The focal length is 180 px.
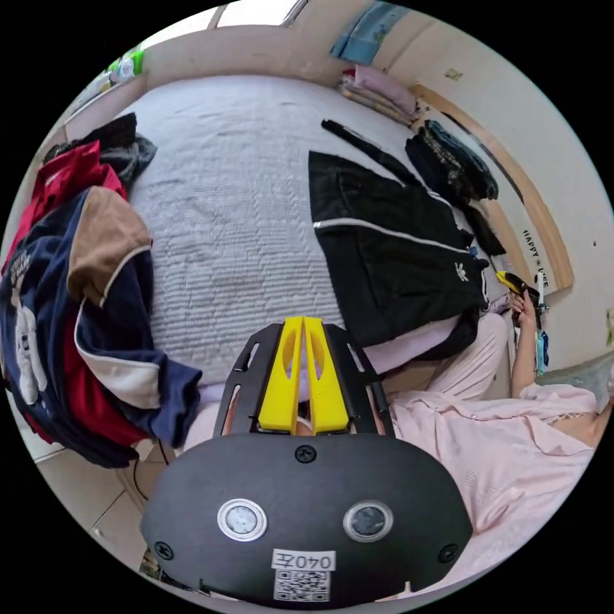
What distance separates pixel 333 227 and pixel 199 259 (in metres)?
0.242

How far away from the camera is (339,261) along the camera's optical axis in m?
0.310

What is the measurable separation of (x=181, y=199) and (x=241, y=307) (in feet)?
0.832

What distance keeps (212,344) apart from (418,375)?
640 mm

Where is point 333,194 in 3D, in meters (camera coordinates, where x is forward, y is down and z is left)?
(0.347, -0.258, -0.050)

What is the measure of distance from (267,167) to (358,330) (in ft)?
1.324

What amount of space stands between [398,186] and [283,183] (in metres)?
0.408

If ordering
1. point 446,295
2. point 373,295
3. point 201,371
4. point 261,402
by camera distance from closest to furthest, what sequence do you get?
1. point 261,402
2. point 201,371
3. point 373,295
4. point 446,295

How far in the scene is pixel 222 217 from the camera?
0.265 m

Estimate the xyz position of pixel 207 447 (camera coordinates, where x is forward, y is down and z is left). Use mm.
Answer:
(43, 44, 34)

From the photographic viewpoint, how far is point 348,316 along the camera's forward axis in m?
0.296

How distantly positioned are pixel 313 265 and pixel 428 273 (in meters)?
0.308

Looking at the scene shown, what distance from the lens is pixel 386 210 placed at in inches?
15.70

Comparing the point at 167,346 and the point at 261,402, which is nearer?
the point at 261,402

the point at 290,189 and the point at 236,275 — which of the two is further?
the point at 290,189

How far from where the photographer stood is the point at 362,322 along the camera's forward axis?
0.300 metres

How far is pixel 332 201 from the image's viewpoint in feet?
1.113

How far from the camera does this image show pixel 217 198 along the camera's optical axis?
271 millimetres

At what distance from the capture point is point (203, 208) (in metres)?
0.258

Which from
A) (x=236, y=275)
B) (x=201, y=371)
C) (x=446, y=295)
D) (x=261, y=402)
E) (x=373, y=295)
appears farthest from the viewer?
(x=446, y=295)

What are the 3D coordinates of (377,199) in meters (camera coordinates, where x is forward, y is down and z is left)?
(0.399, -0.295, -0.173)

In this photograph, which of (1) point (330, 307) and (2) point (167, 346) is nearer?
(2) point (167, 346)

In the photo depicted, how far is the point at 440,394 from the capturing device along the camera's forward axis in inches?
15.82
